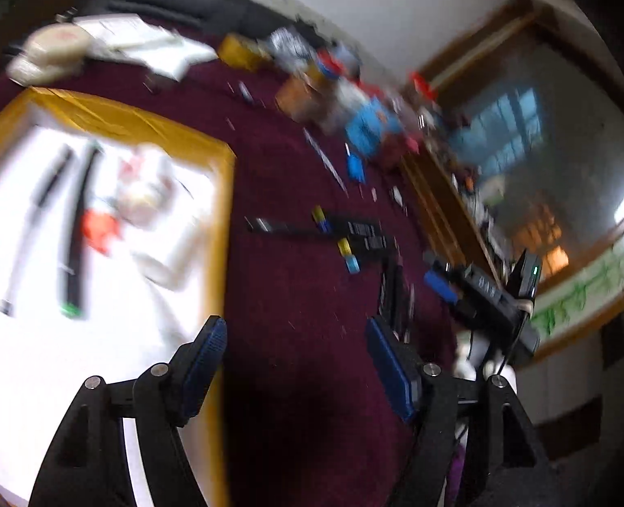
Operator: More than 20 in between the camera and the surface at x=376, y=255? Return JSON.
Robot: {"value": false}
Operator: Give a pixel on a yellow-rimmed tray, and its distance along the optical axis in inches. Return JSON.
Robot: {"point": [221, 239], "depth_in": 6.3}
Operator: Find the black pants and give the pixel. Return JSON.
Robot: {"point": null}
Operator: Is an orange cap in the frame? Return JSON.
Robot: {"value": true}
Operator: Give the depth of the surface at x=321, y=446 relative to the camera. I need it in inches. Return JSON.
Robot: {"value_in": 6.5}
